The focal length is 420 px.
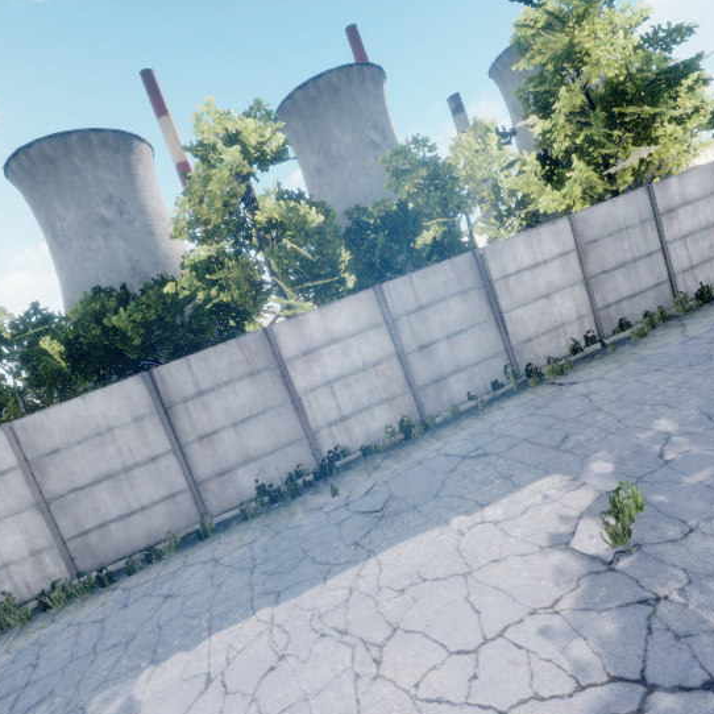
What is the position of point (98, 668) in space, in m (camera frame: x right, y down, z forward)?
(-3.72, 4.46, 6.05)

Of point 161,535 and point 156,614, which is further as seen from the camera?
point 161,535

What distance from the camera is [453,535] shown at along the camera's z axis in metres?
6.20

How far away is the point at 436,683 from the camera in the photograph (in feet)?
13.6

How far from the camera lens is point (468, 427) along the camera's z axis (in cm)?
980

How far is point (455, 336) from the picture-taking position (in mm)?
11175

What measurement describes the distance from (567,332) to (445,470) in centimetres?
635

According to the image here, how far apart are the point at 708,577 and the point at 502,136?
1836cm

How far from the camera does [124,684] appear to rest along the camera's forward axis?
5558 millimetres

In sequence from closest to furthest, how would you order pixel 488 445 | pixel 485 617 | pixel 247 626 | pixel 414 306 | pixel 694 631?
1. pixel 694 631
2. pixel 485 617
3. pixel 247 626
4. pixel 488 445
5. pixel 414 306

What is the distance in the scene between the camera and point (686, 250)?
13019mm

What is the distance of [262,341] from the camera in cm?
1006

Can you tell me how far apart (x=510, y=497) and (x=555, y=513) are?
2.59ft

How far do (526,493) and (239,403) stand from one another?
640 centimetres

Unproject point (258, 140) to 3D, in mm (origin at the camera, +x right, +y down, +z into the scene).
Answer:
(-2878, -6335, 12003)

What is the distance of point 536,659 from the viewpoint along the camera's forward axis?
4.04m

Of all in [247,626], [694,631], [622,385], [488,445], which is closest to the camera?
[694,631]

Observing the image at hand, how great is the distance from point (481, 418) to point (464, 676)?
643cm

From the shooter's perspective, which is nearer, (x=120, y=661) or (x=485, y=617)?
(x=485, y=617)

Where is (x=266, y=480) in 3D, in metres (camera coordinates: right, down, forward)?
(-2.17, 2.93, 10.09)

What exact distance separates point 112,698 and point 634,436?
8355 millimetres

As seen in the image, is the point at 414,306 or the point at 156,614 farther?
the point at 414,306

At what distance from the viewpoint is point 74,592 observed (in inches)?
323
